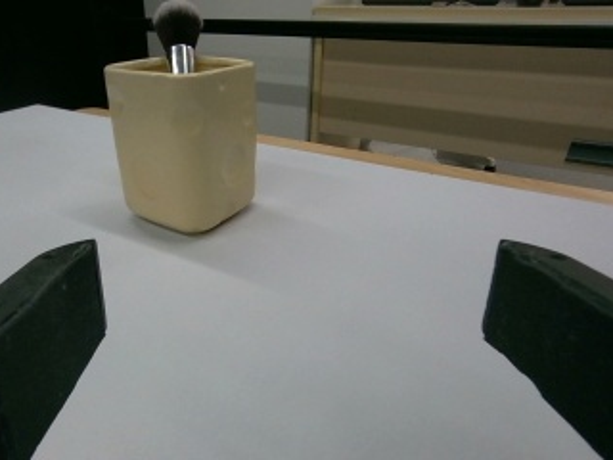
Q: With the cup at (184, 115) as the fixed target, is the brush at (184, 23) moved down or up in the image?
A: Down.
Q: is the cup at (184, 115) more than 4.8 inches across
A: Nope.
